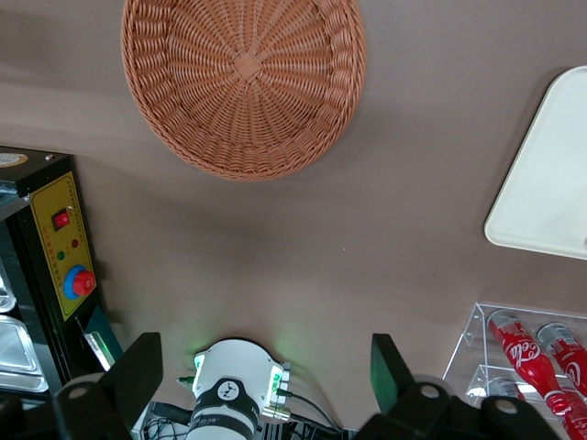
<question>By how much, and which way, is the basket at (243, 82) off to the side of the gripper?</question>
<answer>5.6 cm to the left</answer>
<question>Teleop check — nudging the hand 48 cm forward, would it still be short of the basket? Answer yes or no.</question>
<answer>no</answer>
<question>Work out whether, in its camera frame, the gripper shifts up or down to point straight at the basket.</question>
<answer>up</answer>
